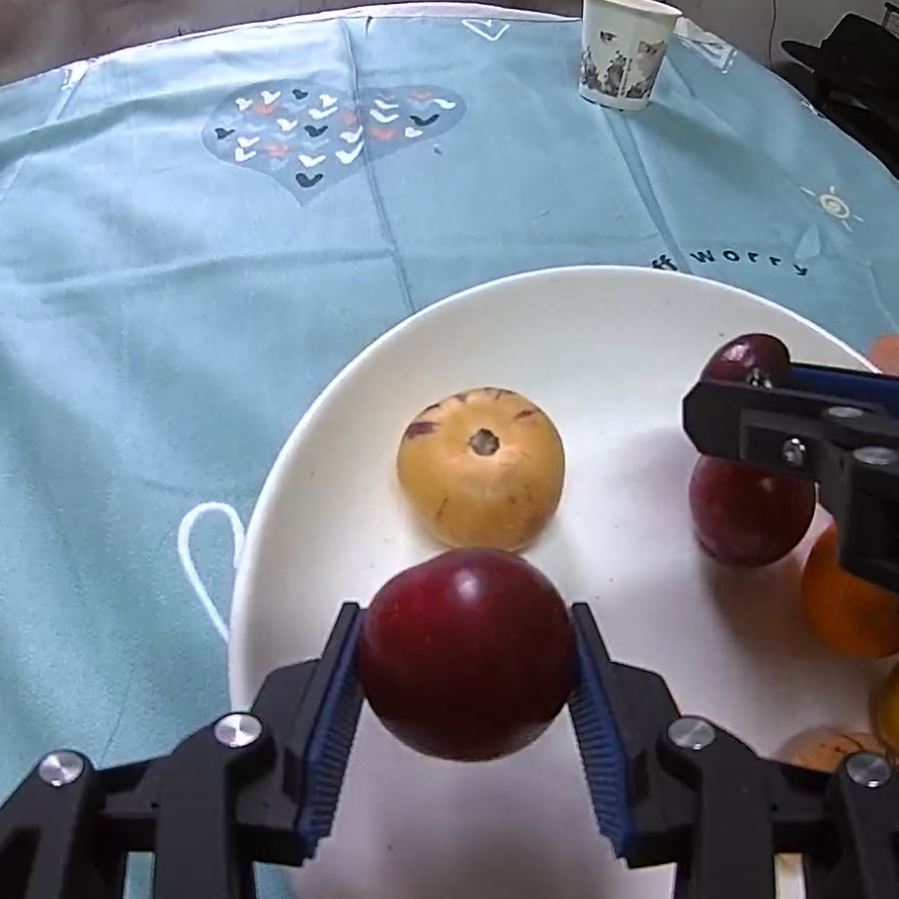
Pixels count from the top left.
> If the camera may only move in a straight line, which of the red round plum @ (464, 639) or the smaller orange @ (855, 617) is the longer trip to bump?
the smaller orange
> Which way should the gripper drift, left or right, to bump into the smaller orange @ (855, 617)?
right
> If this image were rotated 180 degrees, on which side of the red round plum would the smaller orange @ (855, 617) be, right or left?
left
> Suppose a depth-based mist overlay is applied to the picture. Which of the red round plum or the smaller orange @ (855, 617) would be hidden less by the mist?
the red round plum
